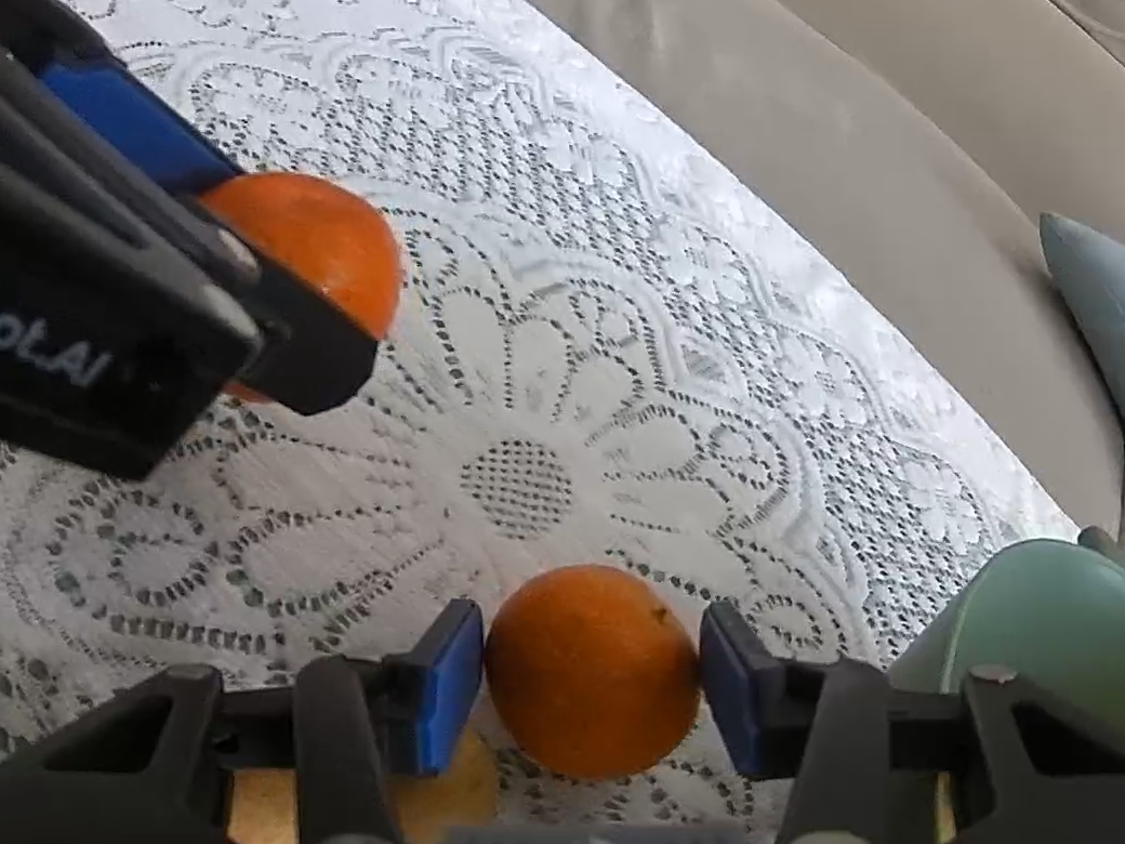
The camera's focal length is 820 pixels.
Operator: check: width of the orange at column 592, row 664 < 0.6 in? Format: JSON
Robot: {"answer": false}
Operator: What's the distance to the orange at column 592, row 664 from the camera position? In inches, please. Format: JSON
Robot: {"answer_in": 5.2}
